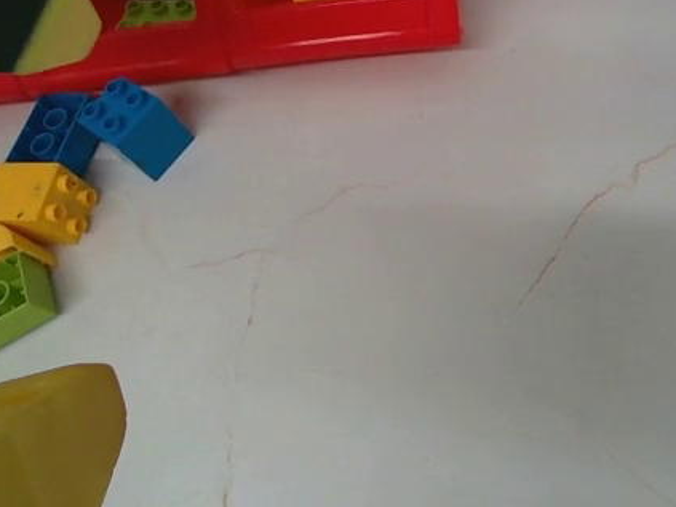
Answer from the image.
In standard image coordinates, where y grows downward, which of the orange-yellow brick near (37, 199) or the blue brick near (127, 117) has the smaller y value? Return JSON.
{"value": "the blue brick"}

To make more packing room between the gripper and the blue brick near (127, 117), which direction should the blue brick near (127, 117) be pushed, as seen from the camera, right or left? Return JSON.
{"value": "left"}

